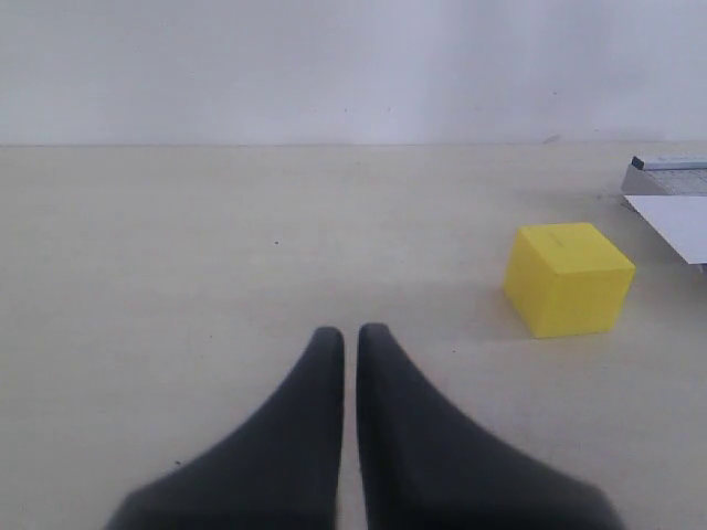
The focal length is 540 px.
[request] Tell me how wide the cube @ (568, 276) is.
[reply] 0.091 meters
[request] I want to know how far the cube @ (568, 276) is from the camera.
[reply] 0.364 meters
